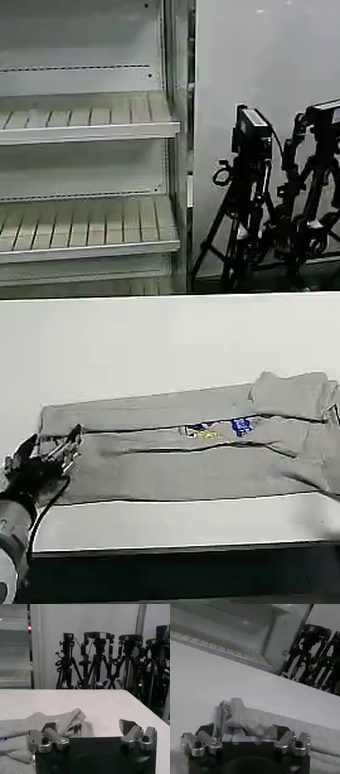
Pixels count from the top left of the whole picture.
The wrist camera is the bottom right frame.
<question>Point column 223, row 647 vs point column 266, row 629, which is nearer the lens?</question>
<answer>point column 223, row 647</answer>
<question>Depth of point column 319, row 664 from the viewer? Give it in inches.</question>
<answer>46.6</answer>
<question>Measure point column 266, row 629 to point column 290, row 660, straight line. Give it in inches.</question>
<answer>12.3</answer>
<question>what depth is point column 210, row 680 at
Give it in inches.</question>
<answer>14.1</answer>
